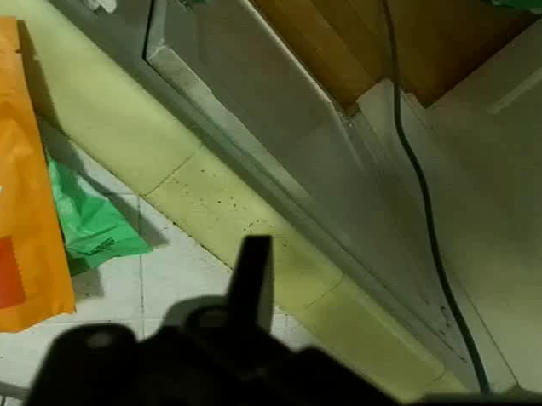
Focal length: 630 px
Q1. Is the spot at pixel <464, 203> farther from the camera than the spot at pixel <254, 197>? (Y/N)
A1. Y

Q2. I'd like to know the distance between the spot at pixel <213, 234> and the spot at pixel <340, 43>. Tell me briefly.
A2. Straight line: 39.5 inches.

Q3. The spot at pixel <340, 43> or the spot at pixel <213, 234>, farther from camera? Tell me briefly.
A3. The spot at pixel <340, 43>, by depth.

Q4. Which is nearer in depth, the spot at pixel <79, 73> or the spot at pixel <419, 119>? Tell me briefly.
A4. The spot at pixel <79, 73> is closer.

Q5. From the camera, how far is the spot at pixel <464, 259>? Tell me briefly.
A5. Looks like 38.4 inches.

